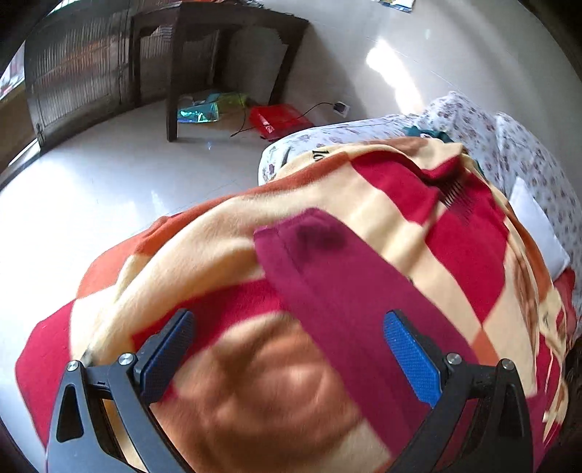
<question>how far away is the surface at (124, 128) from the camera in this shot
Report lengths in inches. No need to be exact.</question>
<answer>around 38 in</answer>
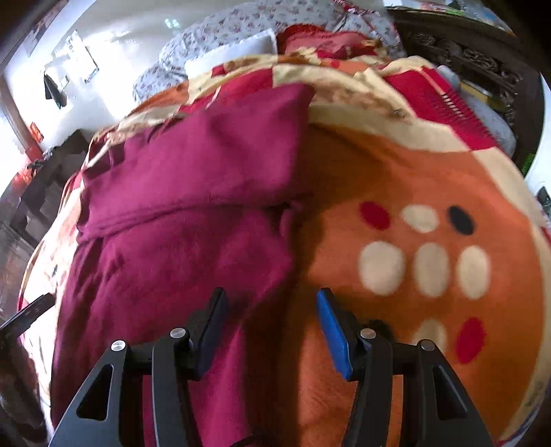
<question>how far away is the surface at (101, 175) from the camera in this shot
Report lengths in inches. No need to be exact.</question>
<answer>around 10 in</answer>
